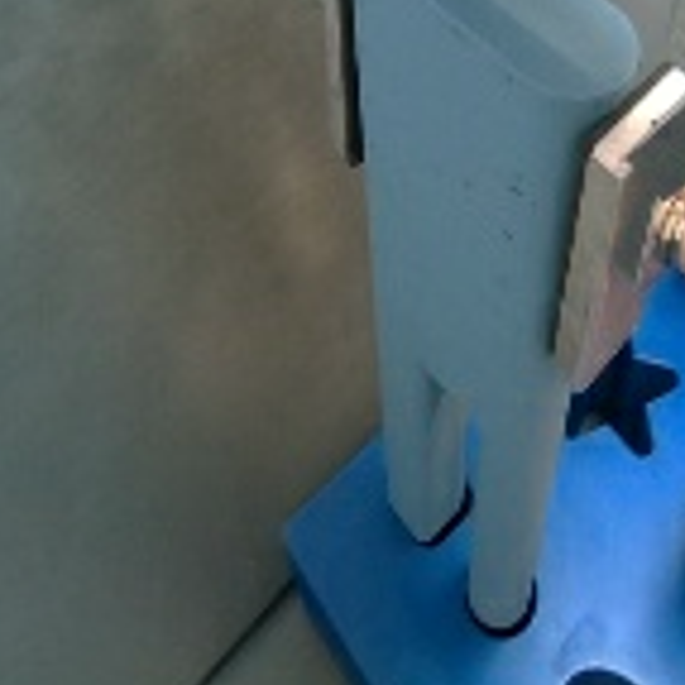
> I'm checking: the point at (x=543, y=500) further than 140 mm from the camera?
Yes.
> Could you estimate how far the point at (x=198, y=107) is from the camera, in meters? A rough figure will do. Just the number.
0.27
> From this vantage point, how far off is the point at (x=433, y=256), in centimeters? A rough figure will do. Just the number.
16
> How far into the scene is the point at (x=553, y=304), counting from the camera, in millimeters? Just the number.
145
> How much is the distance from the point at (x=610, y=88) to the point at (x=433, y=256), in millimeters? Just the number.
60
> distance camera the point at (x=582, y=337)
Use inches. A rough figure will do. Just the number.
5
